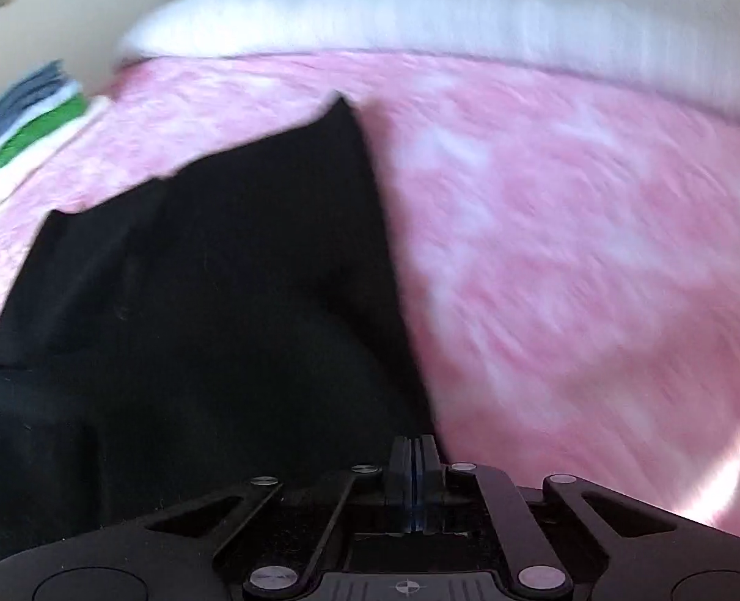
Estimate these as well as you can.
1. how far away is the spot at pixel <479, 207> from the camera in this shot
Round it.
34 cm
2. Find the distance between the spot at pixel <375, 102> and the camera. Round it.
47 cm
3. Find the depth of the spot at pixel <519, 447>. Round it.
21 cm
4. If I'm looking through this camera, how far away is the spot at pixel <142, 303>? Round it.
32 cm
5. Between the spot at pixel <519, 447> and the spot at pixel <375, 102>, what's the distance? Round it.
40 cm
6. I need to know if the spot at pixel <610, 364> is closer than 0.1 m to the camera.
No
